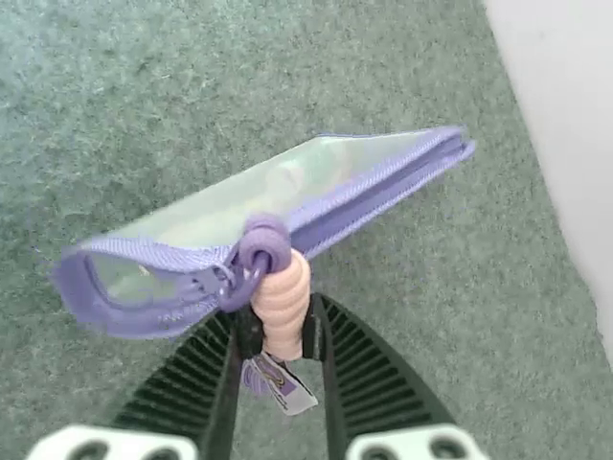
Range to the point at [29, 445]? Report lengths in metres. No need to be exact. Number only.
0.25
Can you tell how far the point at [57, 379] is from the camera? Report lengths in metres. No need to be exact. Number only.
0.26
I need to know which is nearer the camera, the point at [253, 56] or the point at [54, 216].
point at [54, 216]
